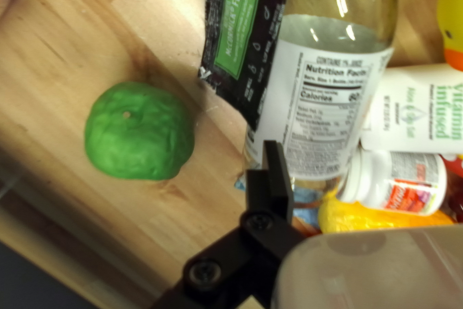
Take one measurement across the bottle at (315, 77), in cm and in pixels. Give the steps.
Real size ≈ 5.7 cm
Endpoints: (272, 64), (372, 94)
Apparent size = √((372 − 272)² + (94 − 64)²) = 104 px
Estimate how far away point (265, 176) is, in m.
0.13
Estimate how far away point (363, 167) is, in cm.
25.0
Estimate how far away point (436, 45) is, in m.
0.23
